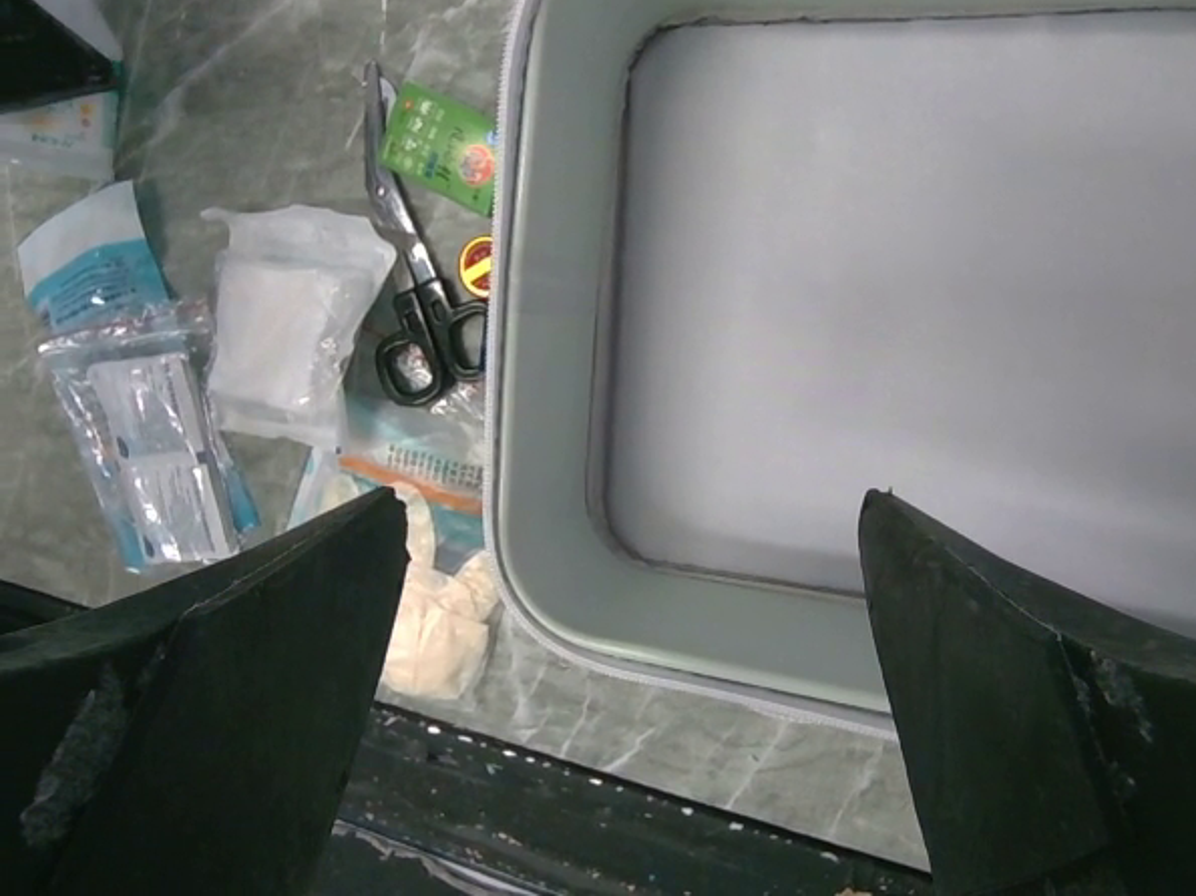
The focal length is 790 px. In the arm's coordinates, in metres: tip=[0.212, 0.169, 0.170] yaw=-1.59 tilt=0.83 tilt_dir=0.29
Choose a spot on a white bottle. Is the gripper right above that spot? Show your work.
White bottle: at (65, 137)
Going straight down, the gripper lands at: (780, 421)
Gap right in the image ~ -0.317 m
Gap up in the image ~ 0.121 m
Image right, in the arm's axes = (cos(yaw), sin(yaw)) = (cos(-1.59), sin(-1.59)) = (-0.019, -1.000)
Image up, in the arm's axes = (-sin(yaw), cos(yaw)) = (1.000, -0.019)
Move = gap right * image right + gap up * image up = -0.317 * (-0.019, -1.000) + 0.121 * (1.000, -0.019) = (0.127, 0.315) m
Target = tip + move = (0.212, 0.169) + (0.127, 0.315) = (0.339, 0.484) m
Length of the move = sqrt(0.127**2 + 0.315**2) = 0.340 m
Lined up (within 0.02 m)? 0.340 >= 0.02, so no
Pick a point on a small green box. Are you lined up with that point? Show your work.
Small green box: at (439, 143)
Going straight down, the gripper lands at: (780, 421)
Gap right in the image ~ -0.133 m
Gap up in the image ~ 0.107 m
Image right, in the arm's axes = (cos(yaw), sin(yaw)) = (cos(-1.59), sin(-1.59)) = (-0.019, -1.000)
Image up, in the arm's axes = (-sin(yaw), cos(yaw)) = (1.000, -0.019)
Move = gap right * image right + gap up * image up = -0.133 * (-0.019, -1.000) + 0.107 * (1.000, -0.019) = (0.110, 0.131) m
Target = tip + move = (0.212, 0.169) + (0.110, 0.131) = (0.322, 0.300) m
Length of the move = sqrt(0.110**2 + 0.131**2) = 0.171 m
Lined up (within 0.02 m)? 0.171 >= 0.02, so no
